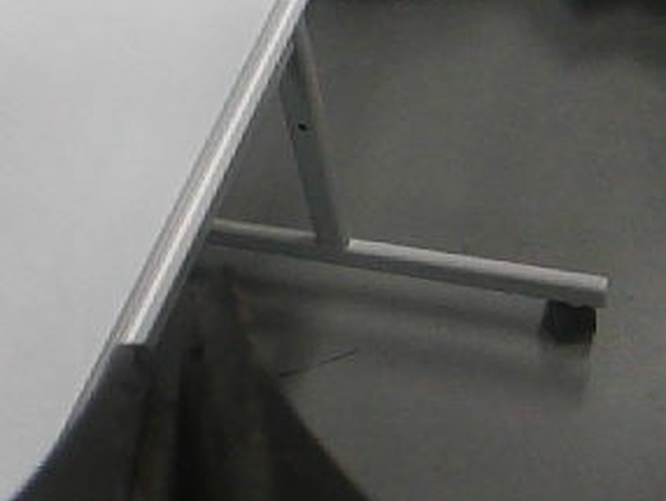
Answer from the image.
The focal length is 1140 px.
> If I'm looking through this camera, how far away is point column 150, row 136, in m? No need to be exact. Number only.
0.54
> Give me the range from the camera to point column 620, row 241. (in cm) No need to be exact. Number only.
138
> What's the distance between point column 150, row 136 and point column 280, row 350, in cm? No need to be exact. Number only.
81
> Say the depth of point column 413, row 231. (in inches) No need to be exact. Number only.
56
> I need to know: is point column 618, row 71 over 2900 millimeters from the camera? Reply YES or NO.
NO
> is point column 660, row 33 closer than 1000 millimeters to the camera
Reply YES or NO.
NO
